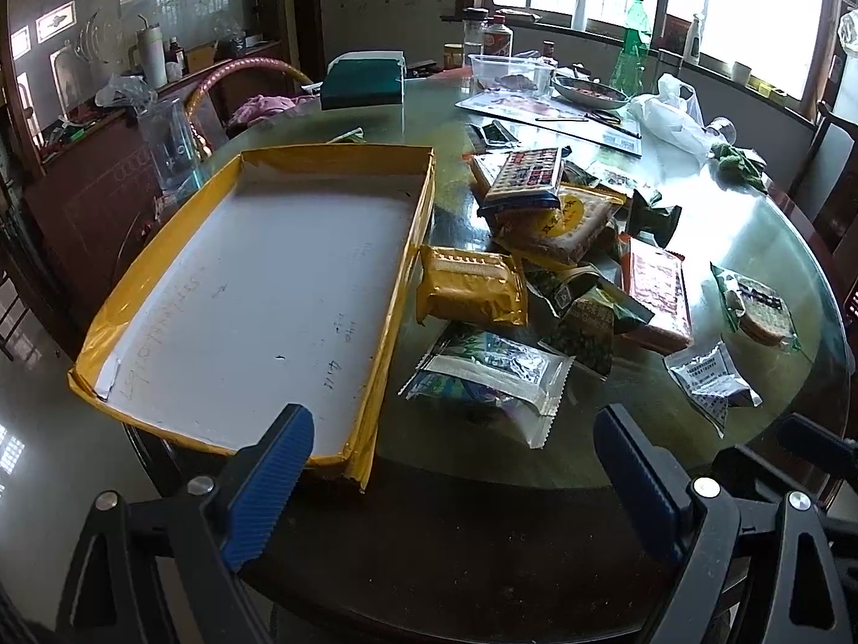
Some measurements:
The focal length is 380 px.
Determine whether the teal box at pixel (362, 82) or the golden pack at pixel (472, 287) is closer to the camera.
The closer one is the golden pack.
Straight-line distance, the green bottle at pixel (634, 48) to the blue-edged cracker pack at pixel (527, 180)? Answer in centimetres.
Around 77 cm.
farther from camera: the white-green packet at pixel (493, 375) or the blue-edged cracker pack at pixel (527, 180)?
The blue-edged cracker pack, by depth.
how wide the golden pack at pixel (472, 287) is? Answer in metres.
Approximately 0.07 m.
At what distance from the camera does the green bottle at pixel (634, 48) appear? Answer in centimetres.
I'd say 69 cm.
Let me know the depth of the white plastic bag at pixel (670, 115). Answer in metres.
Looks like 0.52 m.
